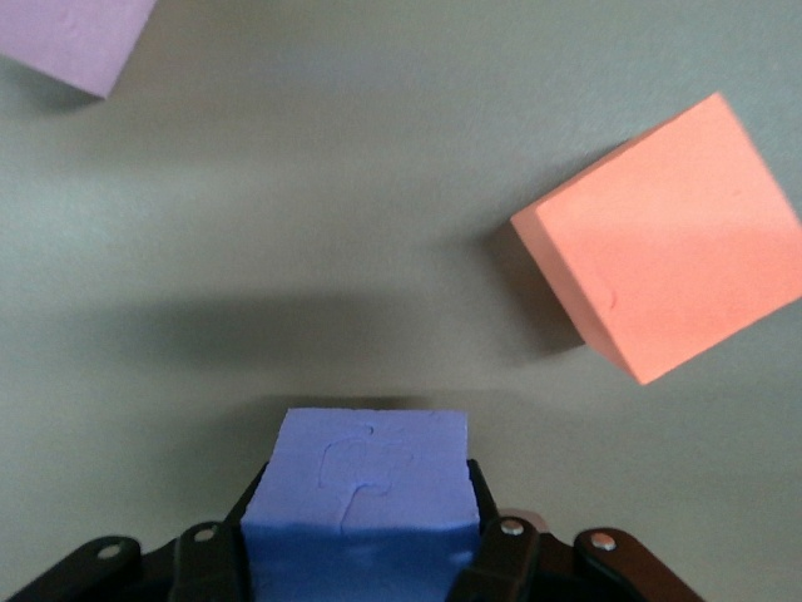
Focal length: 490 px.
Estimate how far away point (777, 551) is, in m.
0.202
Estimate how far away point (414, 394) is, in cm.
21.0
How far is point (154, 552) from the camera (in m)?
0.111
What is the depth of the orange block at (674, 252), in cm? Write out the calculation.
Physical size: about 6.3 cm
Edges: (613, 151), (725, 337)
Size in pixels = sqrt((725 - 613)^2 + (337 - 151)^2) = 217 px
Depth = focal length * physical size / size in pixels = 490 * 6.3 / 217 = 14.2 cm
